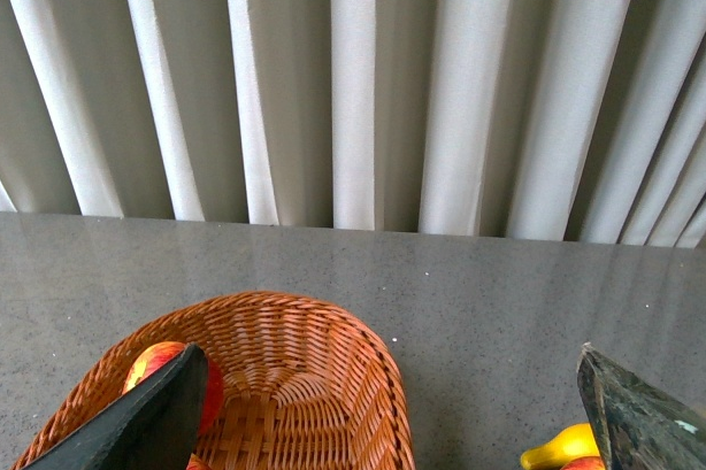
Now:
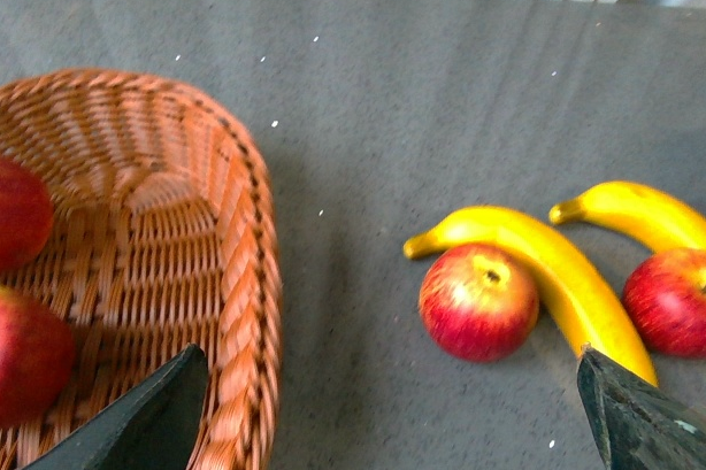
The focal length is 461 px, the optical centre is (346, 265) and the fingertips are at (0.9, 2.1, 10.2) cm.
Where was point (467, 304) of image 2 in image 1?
out of view
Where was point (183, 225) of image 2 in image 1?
[319, 419]
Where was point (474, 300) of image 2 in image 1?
out of view
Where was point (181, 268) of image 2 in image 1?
[316, 458]
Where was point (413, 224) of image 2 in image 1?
[527, 438]
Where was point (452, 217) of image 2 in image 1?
[568, 432]
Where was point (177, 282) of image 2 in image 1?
out of view
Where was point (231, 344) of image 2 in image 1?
out of view
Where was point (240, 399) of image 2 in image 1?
out of view
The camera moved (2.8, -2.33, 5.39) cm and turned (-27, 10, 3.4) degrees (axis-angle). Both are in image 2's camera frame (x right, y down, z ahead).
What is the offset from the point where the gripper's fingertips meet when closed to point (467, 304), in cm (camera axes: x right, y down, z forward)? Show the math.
In image 1: out of view, so can't triangulate
Depth by eye ≈ 25.8 cm
Right of the camera = (x - centre x) · depth / focal length = (467 - 346) · 25.8 / 461 = 6.8 cm
Down from the camera = (y - centre y) · depth / focal length = (304 - 265) · 25.8 / 461 = 2.2 cm
From the fingertips = (right, down, depth) - fingertips = (6.8, 2.2, 25.8) - (0.9, 2.1, 10.2) = (5.9, 0.1, 15.6) cm
Is that point where the fingertips would close? no
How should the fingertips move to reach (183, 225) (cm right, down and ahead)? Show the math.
In image 1: (319, 419)
Lens distortion: small
With the camera's turn undone = (319, 419) rotated by (27, -10, -3.4) degrees = (241, 200)
Disparity in x = 241 - 183 = 58 px
Pixels from centre = 241 - 346 = -105 px
Depth = (focal length · move right - pixels from centre · move ahead) / disparity = (461 · 2.8 - (-105) · 5.39) / 58 = (1290.8 - (-565.95)) / 58 = 1856.75 / 58 = 32.0 cm
Right of the camera = (x - centre x) · depth / focal length = (183 - 346) · 32.0 / 461 = -11.3 cm
Down from the camera = (y - centre y) · depth / focal length = (225 - 265) · 32.0 / 461 = -2.8 cm
From the fingertips = (right, down, depth) - fingertips = (-11.3, -2.8, 32.0) - (0.9, 2.1, 10.2) = (-12.2, -4.9, 21.8) cm
Is that point where the fingertips would close? no
